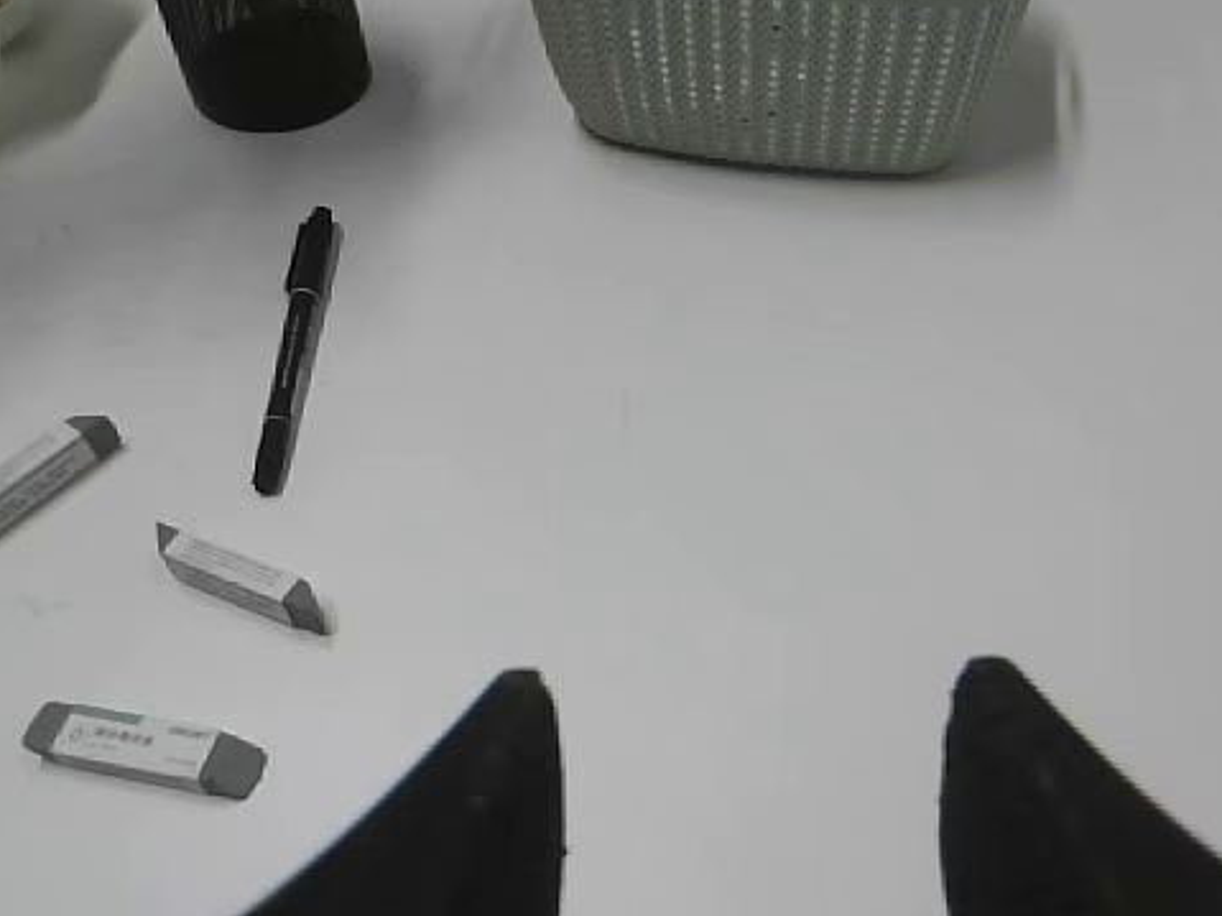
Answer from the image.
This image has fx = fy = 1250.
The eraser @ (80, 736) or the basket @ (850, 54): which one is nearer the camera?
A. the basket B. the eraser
B. the eraser
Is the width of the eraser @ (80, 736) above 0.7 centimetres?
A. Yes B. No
A. Yes
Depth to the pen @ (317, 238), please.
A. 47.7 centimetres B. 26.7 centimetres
A. 47.7 centimetres
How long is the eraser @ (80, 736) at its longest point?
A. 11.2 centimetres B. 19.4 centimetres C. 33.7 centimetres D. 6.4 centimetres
D. 6.4 centimetres
